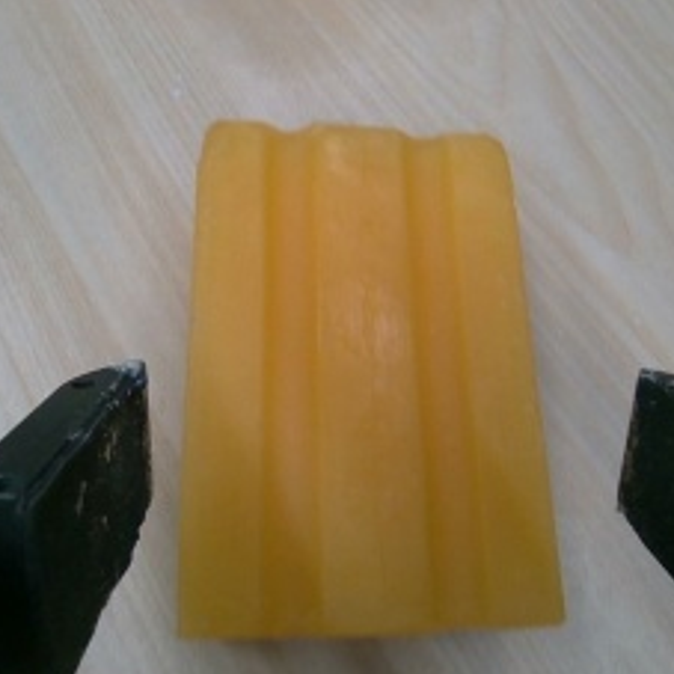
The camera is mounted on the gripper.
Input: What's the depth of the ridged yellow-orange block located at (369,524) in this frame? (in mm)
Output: Approx. 121 mm.
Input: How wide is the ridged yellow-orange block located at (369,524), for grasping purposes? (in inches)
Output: Approx. 2.8 in.
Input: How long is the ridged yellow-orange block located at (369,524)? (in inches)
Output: Approx. 4.2 in.
